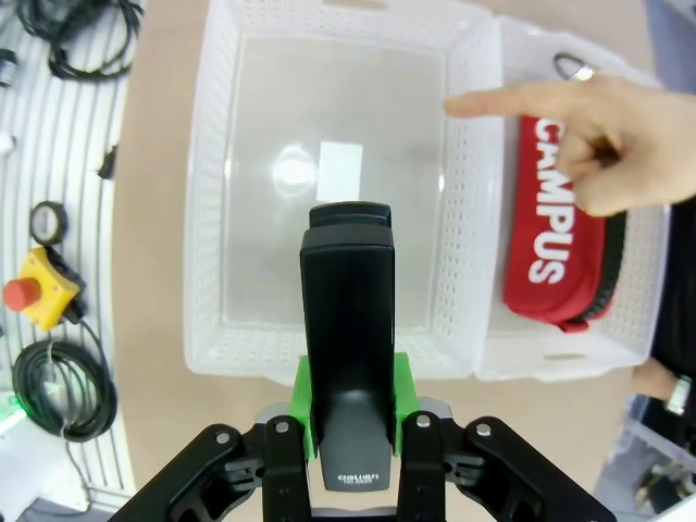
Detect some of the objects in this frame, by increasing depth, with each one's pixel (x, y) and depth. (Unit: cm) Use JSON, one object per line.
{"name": "red pencil case", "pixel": [563, 264], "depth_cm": 29.1}
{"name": "white plastic basket", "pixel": [297, 101], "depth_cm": 31.3}
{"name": "white plastic basket", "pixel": [517, 347], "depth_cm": 33.9}
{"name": "black tape roll", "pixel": [49, 220], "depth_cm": 40.0}
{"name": "black coiled cable", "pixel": [71, 395], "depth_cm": 43.1}

